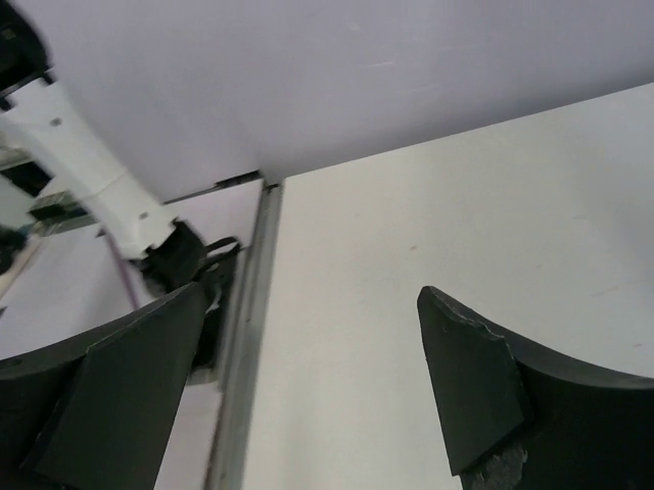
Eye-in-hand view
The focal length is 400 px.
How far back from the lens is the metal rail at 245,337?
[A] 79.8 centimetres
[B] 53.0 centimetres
[B] 53.0 centimetres
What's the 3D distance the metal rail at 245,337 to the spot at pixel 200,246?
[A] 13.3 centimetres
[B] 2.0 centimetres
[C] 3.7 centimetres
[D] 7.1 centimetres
[A] 13.3 centimetres
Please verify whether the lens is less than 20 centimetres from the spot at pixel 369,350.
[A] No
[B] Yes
[A] No
